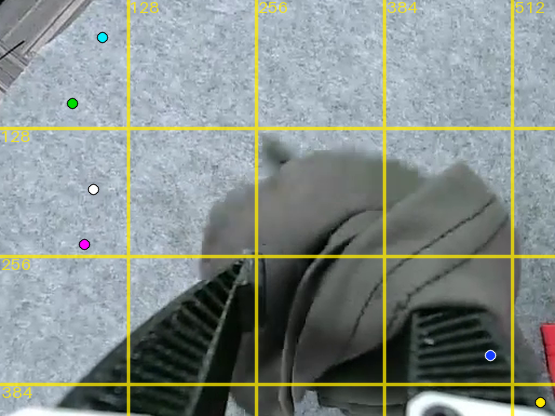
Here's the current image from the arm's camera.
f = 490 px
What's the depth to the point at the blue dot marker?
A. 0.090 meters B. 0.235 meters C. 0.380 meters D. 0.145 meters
A.
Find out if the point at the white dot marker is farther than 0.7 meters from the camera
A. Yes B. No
B.
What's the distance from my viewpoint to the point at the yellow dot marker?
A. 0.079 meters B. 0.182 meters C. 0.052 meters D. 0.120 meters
A.
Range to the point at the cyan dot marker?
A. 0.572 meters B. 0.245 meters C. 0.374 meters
C.
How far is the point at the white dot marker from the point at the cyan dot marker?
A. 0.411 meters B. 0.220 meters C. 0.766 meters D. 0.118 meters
D.
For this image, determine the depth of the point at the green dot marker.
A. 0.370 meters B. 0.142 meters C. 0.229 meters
A.
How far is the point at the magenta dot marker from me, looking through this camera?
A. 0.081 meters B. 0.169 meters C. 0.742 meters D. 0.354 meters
D.
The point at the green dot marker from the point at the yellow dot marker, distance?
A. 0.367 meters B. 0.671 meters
A.
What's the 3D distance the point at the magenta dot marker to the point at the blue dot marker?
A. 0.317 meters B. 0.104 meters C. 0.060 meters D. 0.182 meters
A.
